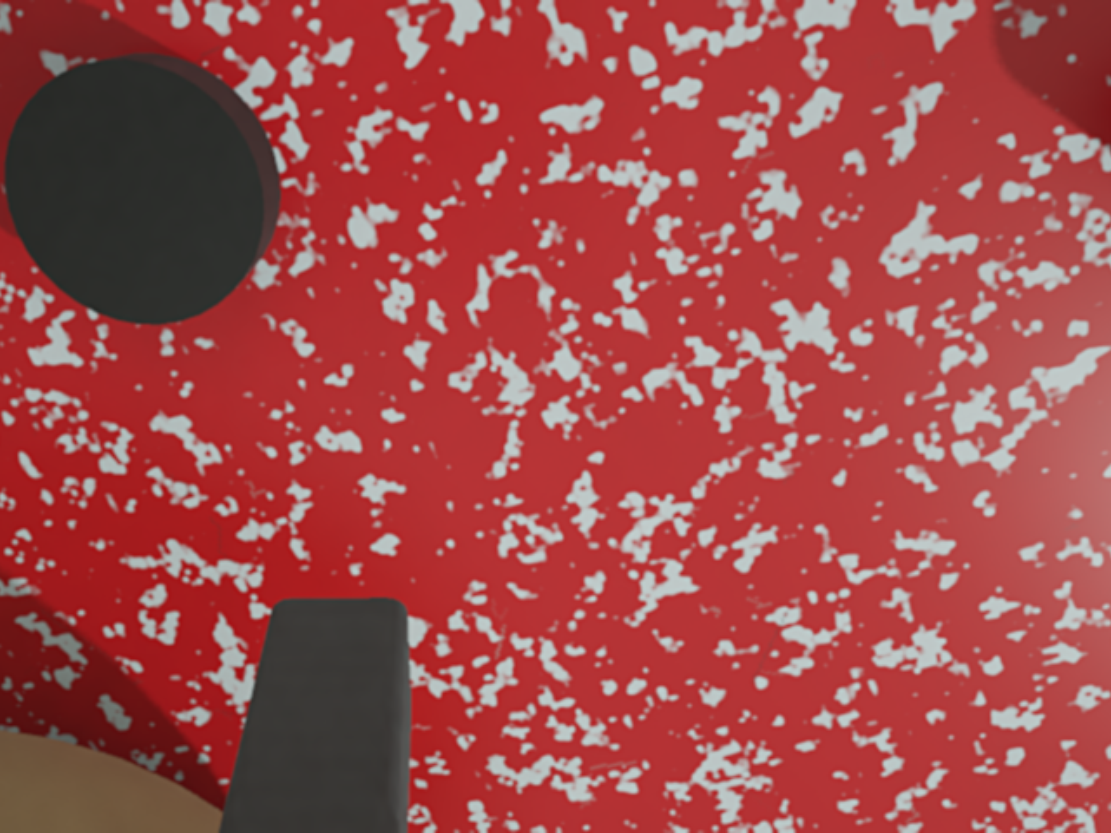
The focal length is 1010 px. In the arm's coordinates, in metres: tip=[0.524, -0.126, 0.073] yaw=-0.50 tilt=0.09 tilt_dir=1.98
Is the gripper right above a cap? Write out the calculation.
Cap: at (143, 186)
Going straight down, the gripper lands at: (269, 312)
Error right in the picture ≈ -0.015 m
Error up in the picture ≈ 0.023 m
Picture right, in the arm's axes = (cos(yaw), sin(yaw)) = (cos(-0.50), sin(-0.50)) = (0.878, -0.479)
Picture up, in the arm's axes = (-sin(yaw), cos(yaw)) = (0.479, 0.878)
Move = error right · picture right + error up · picture up = -0.015 · (0.878, -0.479) + 0.023 · (0.479, 0.878) = (-0.002, 0.027) m
Goal = tip + move = (0.524, -0.126) + (-0.002, 0.027) = (0.522, -0.099) m
Distance to move = √((-0.002)² + 0.027²) = 0.027 m
Lined up (within 0.02 m)? 0.027 ≥ 0.02, so no
